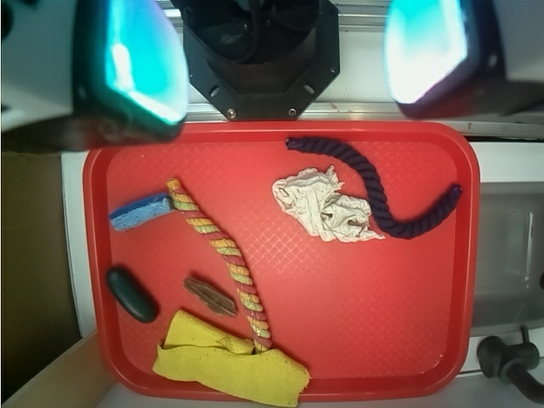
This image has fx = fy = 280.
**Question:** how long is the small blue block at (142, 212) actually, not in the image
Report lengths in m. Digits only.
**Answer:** 0.068

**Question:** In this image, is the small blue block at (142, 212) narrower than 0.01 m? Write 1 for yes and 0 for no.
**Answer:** 0

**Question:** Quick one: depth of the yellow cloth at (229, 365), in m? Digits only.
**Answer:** 0.282

